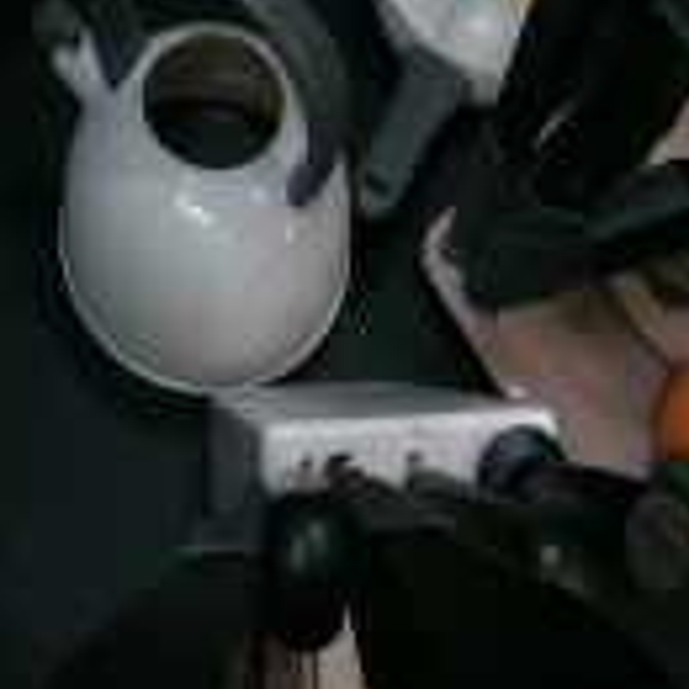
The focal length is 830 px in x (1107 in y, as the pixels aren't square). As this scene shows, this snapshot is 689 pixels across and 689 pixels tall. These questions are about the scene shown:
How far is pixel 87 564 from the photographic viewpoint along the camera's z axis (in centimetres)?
30.6

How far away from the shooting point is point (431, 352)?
1.238ft

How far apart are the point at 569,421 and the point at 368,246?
10.8 centimetres

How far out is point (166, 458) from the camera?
0.329 m

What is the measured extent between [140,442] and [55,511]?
0.039 m

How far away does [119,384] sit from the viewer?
13.32 inches

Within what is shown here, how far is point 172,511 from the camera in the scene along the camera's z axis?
1.053 feet

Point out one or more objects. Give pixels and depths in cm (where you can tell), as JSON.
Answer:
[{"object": "white kettle", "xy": [193, 193], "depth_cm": 30.6}, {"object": "block", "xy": [394, 458]}]

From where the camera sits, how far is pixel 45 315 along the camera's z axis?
1.132ft

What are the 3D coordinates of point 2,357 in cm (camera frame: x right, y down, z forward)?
(-14.1, 0.4, 33.4)

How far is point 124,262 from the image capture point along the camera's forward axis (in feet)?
1.026

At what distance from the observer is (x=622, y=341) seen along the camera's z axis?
39.1 cm

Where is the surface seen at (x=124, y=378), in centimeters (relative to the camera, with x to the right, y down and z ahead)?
(-9.1, 1.1, 34.0)

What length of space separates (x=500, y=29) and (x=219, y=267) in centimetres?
19.9
